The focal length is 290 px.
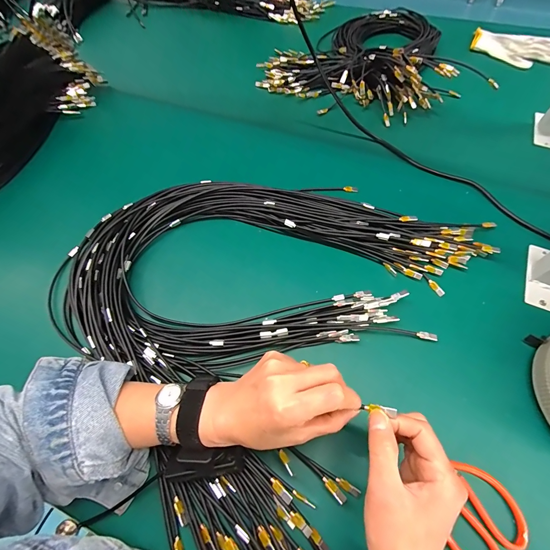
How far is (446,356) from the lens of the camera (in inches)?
13.41

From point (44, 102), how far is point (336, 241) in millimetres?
649

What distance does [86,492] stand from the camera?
280 millimetres

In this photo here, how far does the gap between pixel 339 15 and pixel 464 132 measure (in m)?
0.588

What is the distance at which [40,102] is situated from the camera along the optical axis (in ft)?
1.916

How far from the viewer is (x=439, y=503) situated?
194mm

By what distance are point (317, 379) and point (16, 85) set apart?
2.499 feet

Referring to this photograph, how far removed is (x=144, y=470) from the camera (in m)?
0.299

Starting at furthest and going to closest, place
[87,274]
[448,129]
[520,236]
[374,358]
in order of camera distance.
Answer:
[448,129] > [520,236] > [87,274] > [374,358]

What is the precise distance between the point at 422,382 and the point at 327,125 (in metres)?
0.488

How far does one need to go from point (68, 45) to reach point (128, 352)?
694 mm

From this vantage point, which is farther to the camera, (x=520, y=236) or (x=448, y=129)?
(x=448, y=129)

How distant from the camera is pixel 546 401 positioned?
305 mm

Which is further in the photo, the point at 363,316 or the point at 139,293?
the point at 139,293

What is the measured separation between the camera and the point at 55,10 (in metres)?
0.788

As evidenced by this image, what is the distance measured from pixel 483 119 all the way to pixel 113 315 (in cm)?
73.1

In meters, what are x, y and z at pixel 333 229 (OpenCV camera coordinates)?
(0.084, -0.065, 0.418)

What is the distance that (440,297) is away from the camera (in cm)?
38.5

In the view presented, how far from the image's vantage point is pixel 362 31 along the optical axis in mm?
693

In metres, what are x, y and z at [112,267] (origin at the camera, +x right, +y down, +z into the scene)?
(-0.220, -0.010, 0.396)

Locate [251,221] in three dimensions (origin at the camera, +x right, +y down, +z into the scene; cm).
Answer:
(-3.6, -8.3, 44.9)

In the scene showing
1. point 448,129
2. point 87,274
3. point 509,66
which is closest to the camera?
point 87,274

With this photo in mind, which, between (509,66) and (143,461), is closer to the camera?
(143,461)
